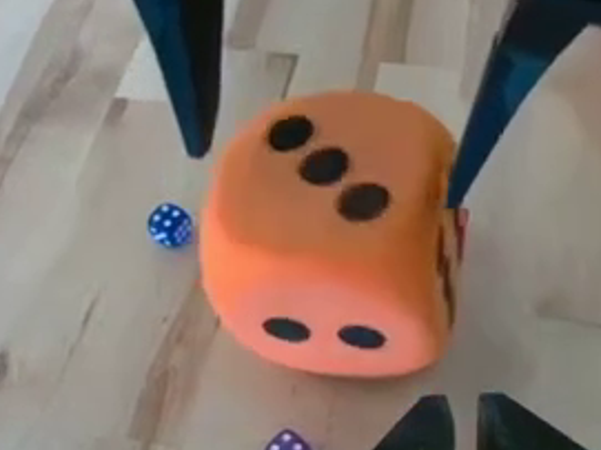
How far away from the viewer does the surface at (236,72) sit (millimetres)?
In this image, the depth of the surface at (236,72) is roughly 396 millimetres.
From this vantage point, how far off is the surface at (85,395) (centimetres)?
Relative to the camera, the surface at (85,395) sits at a depth of 29.5 centimetres.
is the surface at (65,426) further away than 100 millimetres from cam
yes
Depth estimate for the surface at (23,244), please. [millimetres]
The range from the camera to the surface at (23,244) is 342 millimetres.
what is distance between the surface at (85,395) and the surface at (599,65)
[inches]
The surface at (85,395) and the surface at (599,65) sit about 11.9 inches from each other.
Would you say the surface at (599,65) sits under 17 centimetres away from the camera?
no
